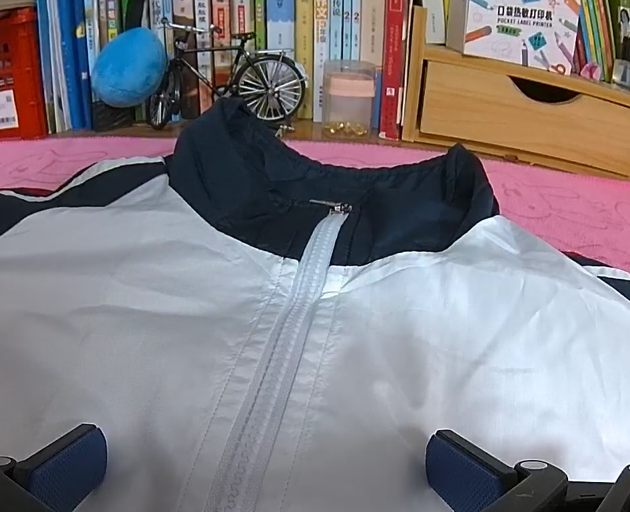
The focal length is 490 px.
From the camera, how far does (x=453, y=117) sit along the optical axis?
1.391ft

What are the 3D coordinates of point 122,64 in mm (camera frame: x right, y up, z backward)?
(-163, 172, -395)

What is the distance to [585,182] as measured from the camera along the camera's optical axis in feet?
1.329

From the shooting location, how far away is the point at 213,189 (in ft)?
0.844

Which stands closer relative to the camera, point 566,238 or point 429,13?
point 566,238

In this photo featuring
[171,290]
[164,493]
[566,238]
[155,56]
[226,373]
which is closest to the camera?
[164,493]

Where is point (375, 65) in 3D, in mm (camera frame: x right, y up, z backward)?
(58, 176, -437)

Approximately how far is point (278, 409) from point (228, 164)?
0.164m

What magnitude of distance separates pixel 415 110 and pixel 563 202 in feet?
0.513

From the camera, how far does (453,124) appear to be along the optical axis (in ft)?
1.401

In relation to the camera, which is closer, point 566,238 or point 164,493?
point 164,493

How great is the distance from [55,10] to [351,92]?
0.965ft

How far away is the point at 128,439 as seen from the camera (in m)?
0.130

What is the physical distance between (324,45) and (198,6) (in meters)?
0.125

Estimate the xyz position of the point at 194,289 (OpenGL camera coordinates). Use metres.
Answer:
(-0.047, -0.013, -0.191)

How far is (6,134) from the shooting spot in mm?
441

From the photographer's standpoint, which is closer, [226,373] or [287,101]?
[226,373]

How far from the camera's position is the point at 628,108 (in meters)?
0.394

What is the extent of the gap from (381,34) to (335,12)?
0.156 feet

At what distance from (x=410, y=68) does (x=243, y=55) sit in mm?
155

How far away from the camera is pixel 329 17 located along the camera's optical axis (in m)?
0.435

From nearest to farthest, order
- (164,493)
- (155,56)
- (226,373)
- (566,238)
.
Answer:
(164,493) → (226,373) → (566,238) → (155,56)

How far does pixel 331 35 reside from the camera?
440 millimetres
